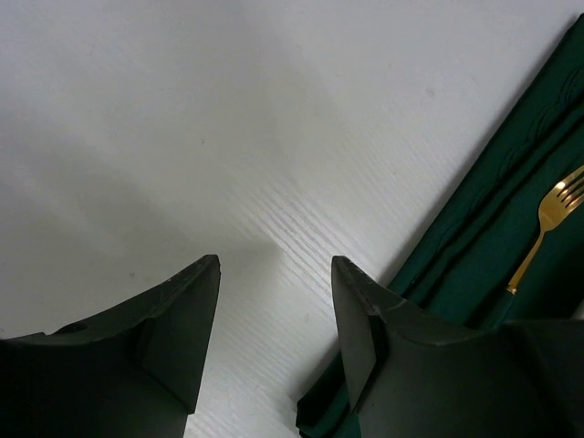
(1) How far apart are the point at (147, 259) and the point at (234, 330) in real space, point to point?
(A) 79 mm
(B) 54 mm
Solution: B
(2) ok so the point at (370, 319) and the point at (147, 259), which one is further away from the camera in this shot
(A) the point at (147, 259)
(B) the point at (370, 319)
Solution: A
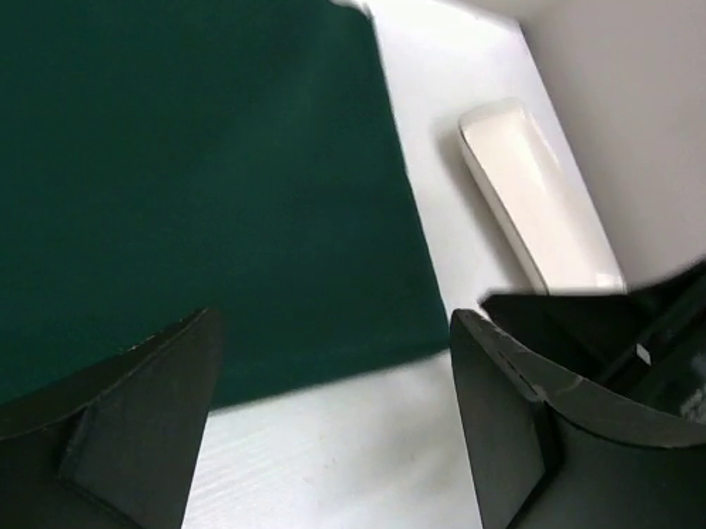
(3) How far apart are the point at (275, 222) and the point at (367, 190) in real space, point to point?
(A) 173 mm
(B) 97 mm
(C) 54 mm
Solution: B
(4) ok so the point at (275, 222) and the point at (159, 361), which one is further away from the camera in this shot
(A) the point at (159, 361)
(B) the point at (275, 222)
Solution: B
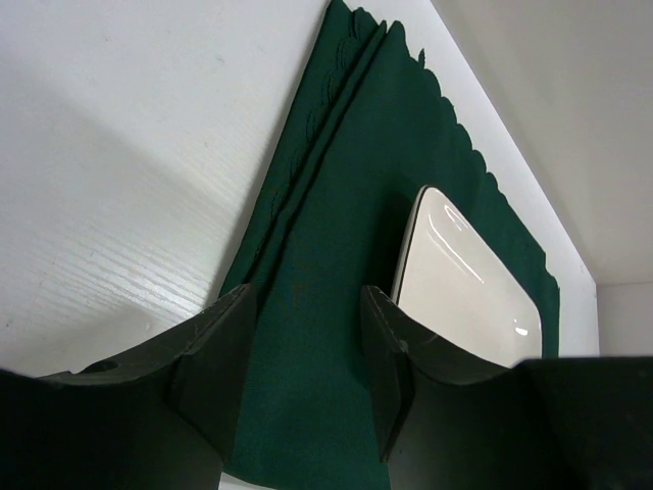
(5) How far apart are the point at (511, 113) and the point at (156, 394) in real space, point to point?
(A) 101 mm
(B) 622 mm
(C) 185 mm
(D) 339 mm
Solution: B
(6) ok so the point at (257, 345) and the point at (521, 176), which one is further away from the camera in this shot
(A) the point at (257, 345)
(B) the point at (521, 176)
Solution: B
